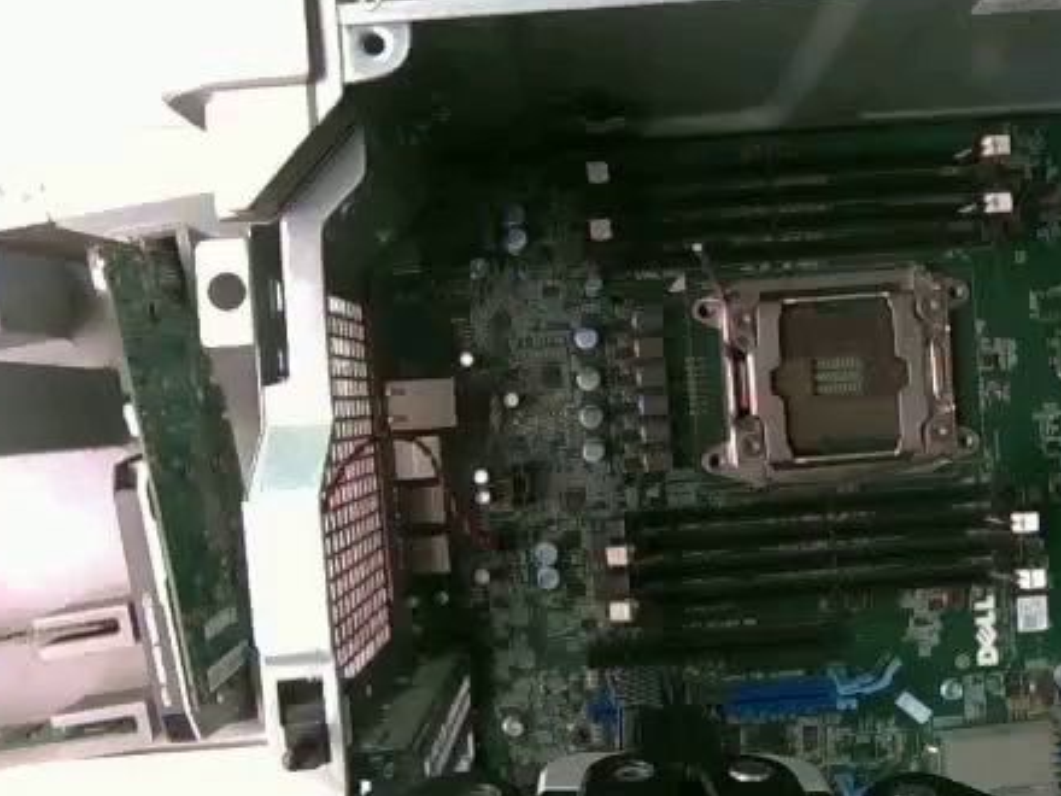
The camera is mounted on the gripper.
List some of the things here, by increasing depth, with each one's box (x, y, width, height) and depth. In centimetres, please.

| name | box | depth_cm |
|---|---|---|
| green circuit board | [94, 241, 157, 495] | 31.2 |
| black RAM slot | [620, 181, 364, 43] | 35.2 |
| metal CPU socket | [694, 268, 283, 217] | 35.3 |
| blue expansion slot | [721, 675, 121, 44] | 35.3 |
| black RAM slot | [615, 205, 366, 41] | 35.3 |
| black RAM slot | [617, 215, 369, 43] | 35.3 |
| black RAM slot | [629, 533, 389, 53] | 35.3 |
| black RAM slot | [588, 622, 256, 46] | 35.3 |
| black RAM slot | [629, 507, 364, 50] | 35.4 |
| black RAM slot | [627, 480, 364, 53] | 35.4 |
| black RAM slot | [632, 560, 364, 43] | 35.5 |

